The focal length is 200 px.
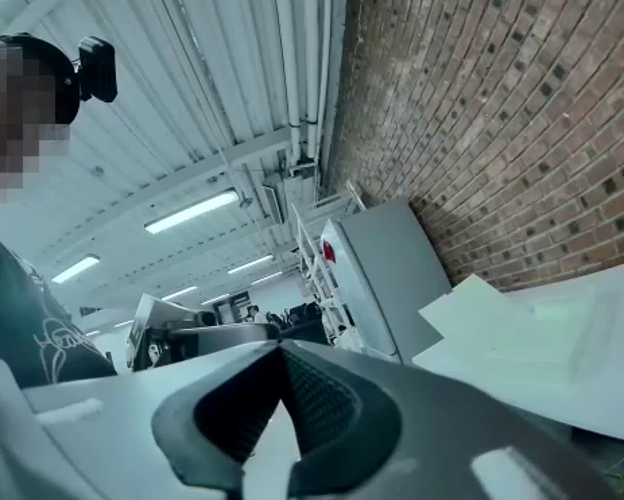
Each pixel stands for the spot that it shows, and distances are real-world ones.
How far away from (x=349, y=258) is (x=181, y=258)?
3.447m

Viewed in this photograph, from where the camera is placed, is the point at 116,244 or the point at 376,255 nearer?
the point at 376,255

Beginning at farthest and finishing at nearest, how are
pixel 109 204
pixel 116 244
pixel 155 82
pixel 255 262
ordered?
pixel 255 262 > pixel 116 244 > pixel 109 204 > pixel 155 82

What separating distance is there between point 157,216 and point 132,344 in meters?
3.001

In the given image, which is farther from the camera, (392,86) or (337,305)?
(337,305)

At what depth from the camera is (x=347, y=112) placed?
1550mm

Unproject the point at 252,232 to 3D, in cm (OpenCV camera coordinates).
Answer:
(-108.1, -31.9, 359.8)

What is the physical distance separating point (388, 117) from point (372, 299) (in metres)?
1.131

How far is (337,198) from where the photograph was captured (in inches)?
78.52

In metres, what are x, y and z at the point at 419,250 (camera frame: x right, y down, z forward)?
(0.669, 0.004, 1.219)

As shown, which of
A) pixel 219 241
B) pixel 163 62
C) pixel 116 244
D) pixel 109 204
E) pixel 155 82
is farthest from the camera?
pixel 219 241

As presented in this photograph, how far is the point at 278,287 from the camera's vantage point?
13.140ft

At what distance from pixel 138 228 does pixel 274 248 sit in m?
2.404

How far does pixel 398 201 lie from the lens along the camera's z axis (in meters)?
1.303

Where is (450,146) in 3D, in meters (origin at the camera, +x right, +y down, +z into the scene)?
(0.703, -0.497, 0.861)

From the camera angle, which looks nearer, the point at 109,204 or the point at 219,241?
the point at 109,204

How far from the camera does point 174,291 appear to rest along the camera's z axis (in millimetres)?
3729

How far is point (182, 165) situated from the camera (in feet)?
6.261

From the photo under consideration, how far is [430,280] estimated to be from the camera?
1170mm

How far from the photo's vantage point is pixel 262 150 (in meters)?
2.040

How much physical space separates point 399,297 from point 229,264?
3.450 m

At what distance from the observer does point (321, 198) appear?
3220 mm

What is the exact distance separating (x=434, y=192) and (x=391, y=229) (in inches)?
13.49
